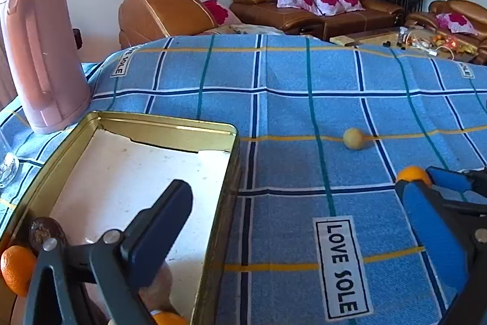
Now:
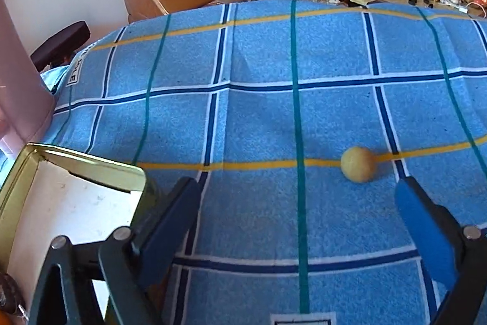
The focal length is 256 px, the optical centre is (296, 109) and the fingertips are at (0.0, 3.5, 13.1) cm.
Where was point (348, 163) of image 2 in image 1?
[349, 137]
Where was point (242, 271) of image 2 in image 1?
[290, 194]
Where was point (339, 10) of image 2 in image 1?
[339, 47]
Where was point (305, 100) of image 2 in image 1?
[317, 103]
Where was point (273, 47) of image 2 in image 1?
[294, 68]
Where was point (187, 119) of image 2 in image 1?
[235, 109]
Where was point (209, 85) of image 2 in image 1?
[250, 88]
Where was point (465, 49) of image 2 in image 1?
[422, 77]
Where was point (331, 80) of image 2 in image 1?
[333, 92]
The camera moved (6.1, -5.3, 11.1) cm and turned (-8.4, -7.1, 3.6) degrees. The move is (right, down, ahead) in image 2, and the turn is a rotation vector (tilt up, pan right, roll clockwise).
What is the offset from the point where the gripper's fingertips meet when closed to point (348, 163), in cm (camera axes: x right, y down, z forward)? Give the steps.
Same point in image 1: (349, 137)
Lens distortion: small
Corrected for the turn = (349, 137) rotated by (8.4, 7.1, -3.6) degrees = (383, 95)
Disparity in y = 95 - 163 = -68 px
Pixels from centre = 95 - 109 = -14 px
Depth = (focal length * move down - pixels from centre * move ahead) / disparity = (256 * (-5.3) - (-14) * 11.1) / (-68) = (-1356.8 - (-155.4)) / (-68) = -1201.4 / (-68) = 17.7 cm
Right of the camera: about 3.7 cm
Down from the camera: about 3.8 cm
From the fingertips = (right, down, depth) - fingertips = (3.7, 3.8, 17.7) - (0.0, 3.5, 13.1) = (3.7, 0.3, 4.6) cm
Between the fingers? no
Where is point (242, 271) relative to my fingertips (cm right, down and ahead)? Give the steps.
Same point in image 1: (290, 194)
Lens distortion: too large to triangulate
Depth: about 13.2 cm
Right of the camera: about -3.4 cm
Down from the camera: about 10.0 cm
From the fingertips = (right, down, depth) - fingertips = (-3.4, 10.0, 13.2) - (0.0, 3.5, 13.1) = (-3.4, 6.5, 0.1) cm
Between the fingers? no
